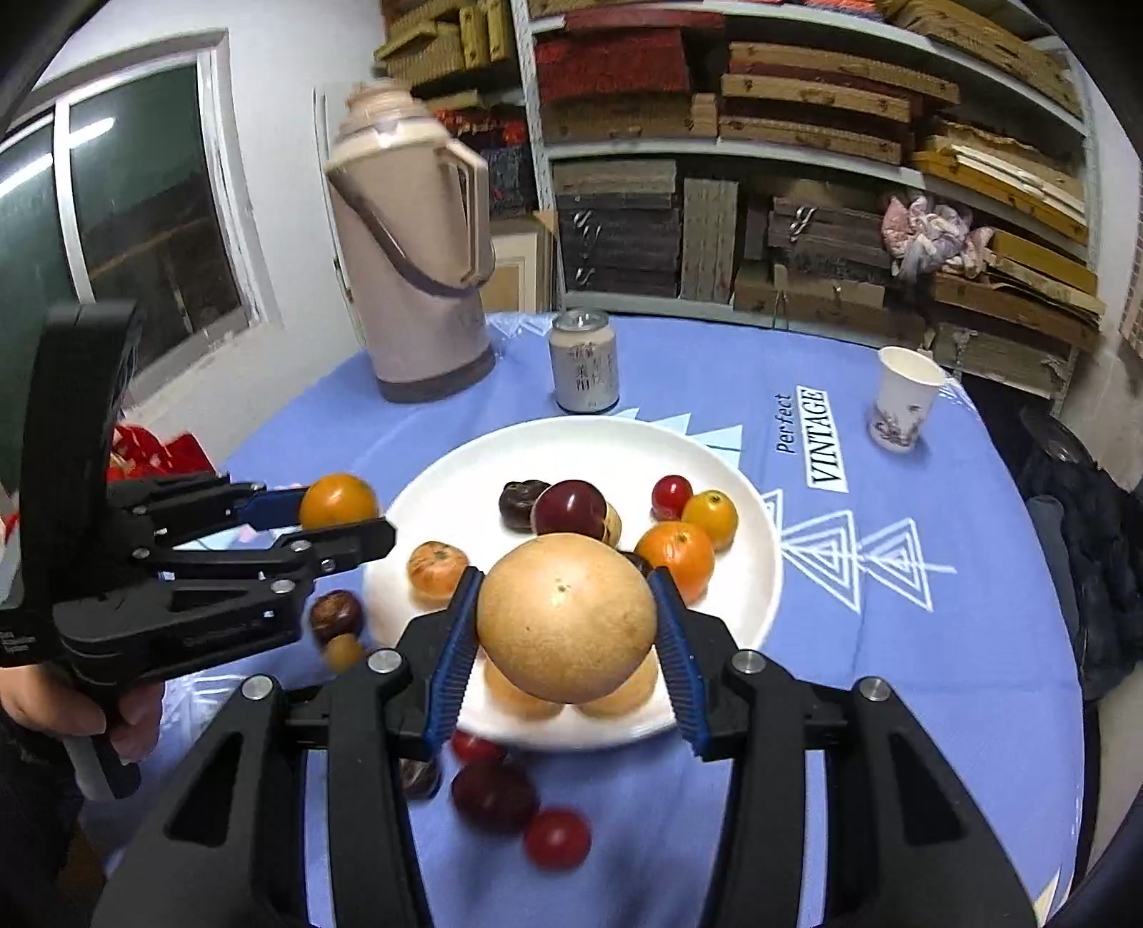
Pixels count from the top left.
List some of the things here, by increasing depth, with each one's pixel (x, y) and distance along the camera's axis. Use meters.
- red cherry tomato: [468, 749]; 0.178 m
- brown chestnut: [336, 612]; 0.247 m
- white paper cup: [911, 382]; 0.286 m
- red cherry tomato: [670, 495]; 0.287 m
- brown chestnut: [517, 500]; 0.299 m
- white plate: [454, 501]; 0.326 m
- beige thermos jug: [410, 200]; 0.366 m
- beverage can: [582, 343]; 0.386 m

